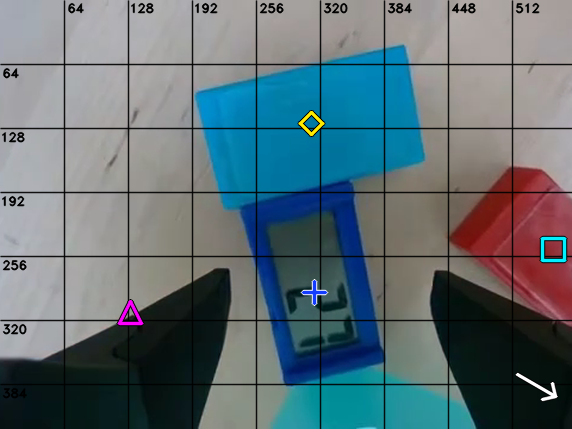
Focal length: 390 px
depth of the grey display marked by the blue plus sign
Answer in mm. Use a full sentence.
Measured from the camera, the grey display marked by the blue plus sign is 126 mm away.
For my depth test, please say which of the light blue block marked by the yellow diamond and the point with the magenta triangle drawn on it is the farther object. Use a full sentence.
Checking the light blue block marked by the yellow diamond against the point with the magenta triangle drawn on it, the farther from the camera turns out to be the point with the magenta triangle drawn on it.
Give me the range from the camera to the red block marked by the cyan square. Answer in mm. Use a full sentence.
In this image, the depth of the red block marked by the cyan square is roughly 125 mm.
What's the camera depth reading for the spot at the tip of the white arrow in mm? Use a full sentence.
The camera is separated from the spot at the tip of the white arrow by 60 mm.
